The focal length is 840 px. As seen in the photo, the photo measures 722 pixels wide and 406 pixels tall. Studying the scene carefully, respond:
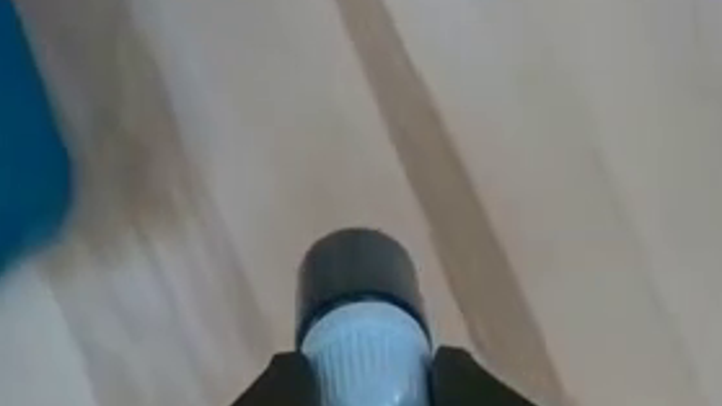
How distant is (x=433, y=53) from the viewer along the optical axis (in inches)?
7.56

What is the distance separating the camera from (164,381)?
19.8cm

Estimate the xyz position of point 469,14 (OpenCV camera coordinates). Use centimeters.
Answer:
(2.4, -4.2, 19.1)

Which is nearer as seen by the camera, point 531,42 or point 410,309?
point 410,309

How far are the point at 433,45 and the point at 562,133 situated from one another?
0.035m

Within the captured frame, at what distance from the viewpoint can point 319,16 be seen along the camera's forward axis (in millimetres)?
193

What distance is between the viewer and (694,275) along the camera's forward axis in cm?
19.2

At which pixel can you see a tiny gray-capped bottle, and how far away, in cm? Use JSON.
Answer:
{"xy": [366, 350], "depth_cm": 9.7}

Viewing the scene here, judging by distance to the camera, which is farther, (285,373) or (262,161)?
(262,161)

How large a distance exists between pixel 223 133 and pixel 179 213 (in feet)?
0.071

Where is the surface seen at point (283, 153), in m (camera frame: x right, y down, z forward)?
(-0.018, -0.011, 0.195)

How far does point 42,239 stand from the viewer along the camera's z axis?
0.195 metres

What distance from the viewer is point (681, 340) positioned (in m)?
0.193

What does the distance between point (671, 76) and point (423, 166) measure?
57 mm

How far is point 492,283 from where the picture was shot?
0.194m

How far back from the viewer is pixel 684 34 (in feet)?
0.623

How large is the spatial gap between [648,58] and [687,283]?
0.167 feet

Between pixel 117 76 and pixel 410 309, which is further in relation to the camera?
pixel 117 76
